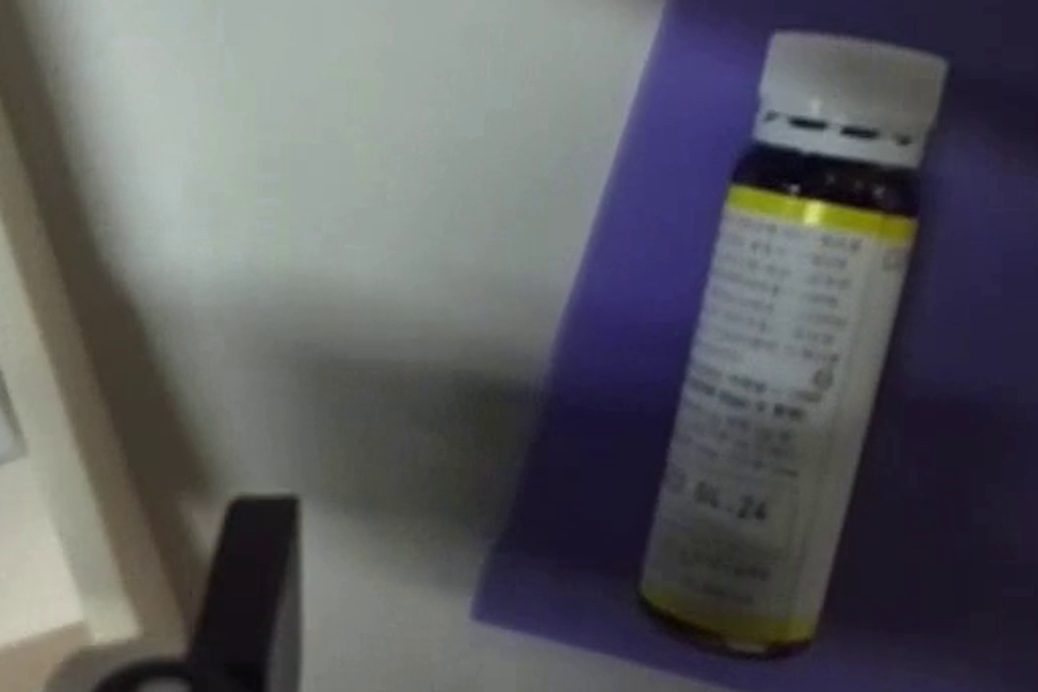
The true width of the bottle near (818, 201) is 0.9 inches.
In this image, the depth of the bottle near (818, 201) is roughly 7.0 inches.
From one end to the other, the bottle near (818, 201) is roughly 3.1 inches.
